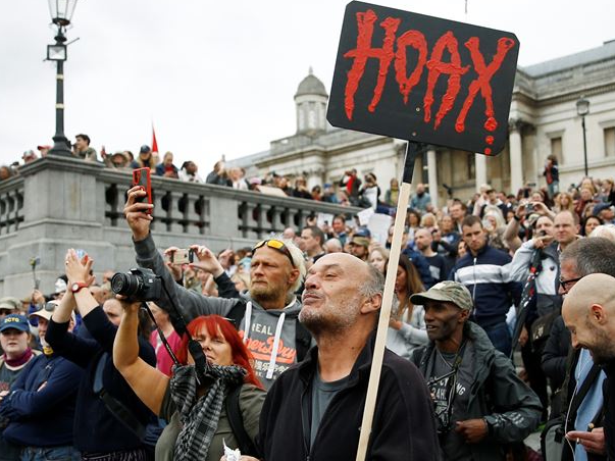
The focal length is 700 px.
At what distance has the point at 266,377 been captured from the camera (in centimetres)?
430

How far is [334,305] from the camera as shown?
301 cm

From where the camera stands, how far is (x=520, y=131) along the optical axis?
5594 cm

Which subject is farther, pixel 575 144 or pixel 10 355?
pixel 575 144

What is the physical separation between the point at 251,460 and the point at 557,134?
56677mm

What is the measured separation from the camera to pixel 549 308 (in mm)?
6138

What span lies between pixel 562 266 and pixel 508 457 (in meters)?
1.30

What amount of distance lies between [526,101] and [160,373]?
2167 inches

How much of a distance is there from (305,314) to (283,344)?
1.49 m

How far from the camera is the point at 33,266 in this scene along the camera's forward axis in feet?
36.8

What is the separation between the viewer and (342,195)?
72.1 ft

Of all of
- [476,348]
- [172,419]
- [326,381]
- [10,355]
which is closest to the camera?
[326,381]

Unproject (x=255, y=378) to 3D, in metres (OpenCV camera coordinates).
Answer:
(-0.27, 0.77, 3.69)

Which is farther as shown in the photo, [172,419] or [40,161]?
[40,161]

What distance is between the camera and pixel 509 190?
56907mm

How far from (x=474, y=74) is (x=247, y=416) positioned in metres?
1.97

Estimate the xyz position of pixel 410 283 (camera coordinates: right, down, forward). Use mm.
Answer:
(866, 442, 5868)

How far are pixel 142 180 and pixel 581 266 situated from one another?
98.2 inches

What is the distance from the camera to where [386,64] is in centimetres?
328

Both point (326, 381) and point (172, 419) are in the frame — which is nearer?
point (326, 381)

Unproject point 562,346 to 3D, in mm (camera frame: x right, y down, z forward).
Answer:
(1765, 802, 4770)

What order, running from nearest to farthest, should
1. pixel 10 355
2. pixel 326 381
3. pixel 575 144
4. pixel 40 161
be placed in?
1. pixel 326 381
2. pixel 10 355
3. pixel 40 161
4. pixel 575 144

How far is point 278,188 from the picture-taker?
18803 millimetres
